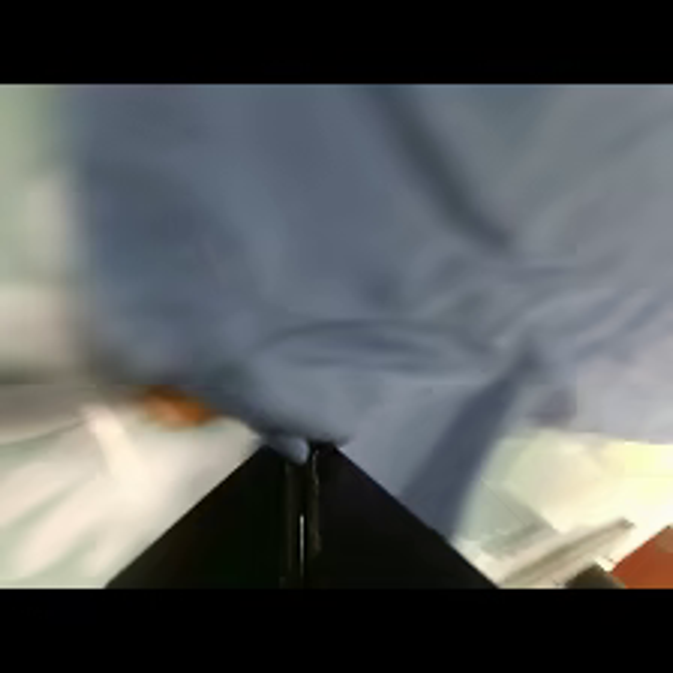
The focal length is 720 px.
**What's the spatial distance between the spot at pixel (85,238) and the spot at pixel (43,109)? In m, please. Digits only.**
0.023

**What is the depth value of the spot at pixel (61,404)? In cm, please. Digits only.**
13.8

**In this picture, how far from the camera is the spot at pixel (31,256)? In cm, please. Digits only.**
11.5

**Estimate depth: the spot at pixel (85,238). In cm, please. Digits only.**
12.0

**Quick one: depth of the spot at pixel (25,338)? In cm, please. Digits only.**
12.4

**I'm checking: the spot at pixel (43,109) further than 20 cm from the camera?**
No

